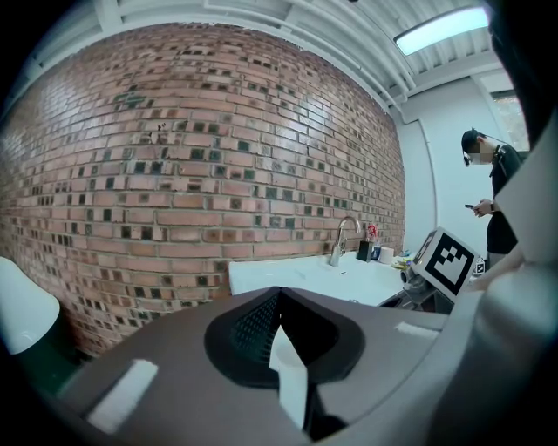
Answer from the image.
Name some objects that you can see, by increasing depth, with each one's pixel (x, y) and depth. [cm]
silver faucet: [338, 248]; 62.4 cm
white cup: [386, 253]; 68.0 cm

